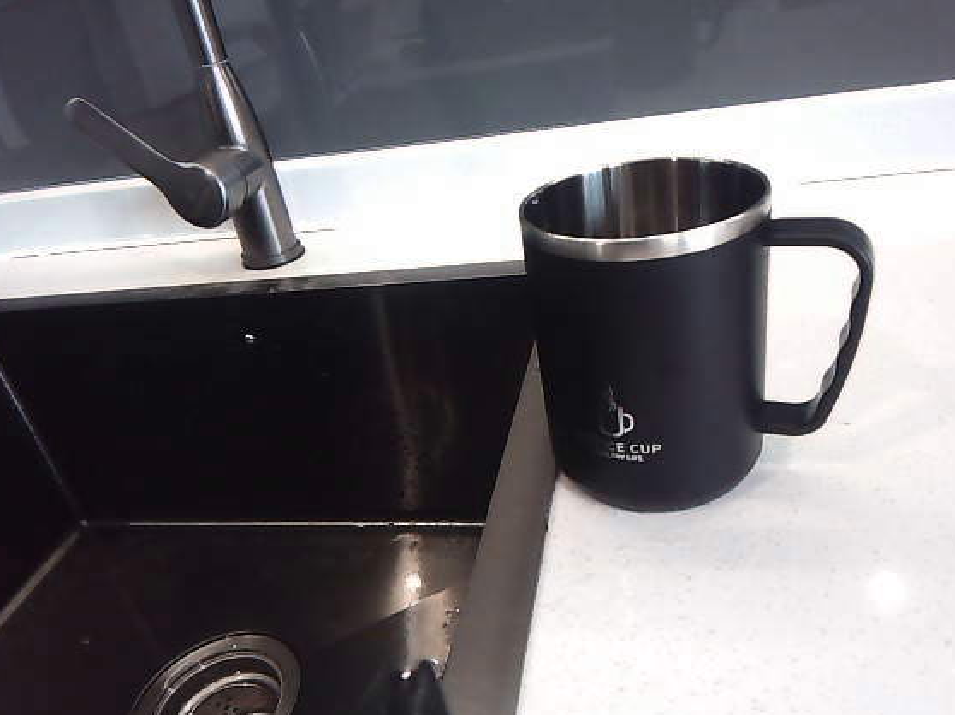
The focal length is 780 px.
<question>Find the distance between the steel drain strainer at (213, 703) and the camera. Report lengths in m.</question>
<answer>0.452 metres</answer>
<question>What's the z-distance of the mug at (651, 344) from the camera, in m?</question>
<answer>0.255 metres</answer>
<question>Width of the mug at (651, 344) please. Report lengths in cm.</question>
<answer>11.1 centimetres</answer>
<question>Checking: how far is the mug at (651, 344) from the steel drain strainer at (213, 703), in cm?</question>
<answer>34.8 centimetres</answer>
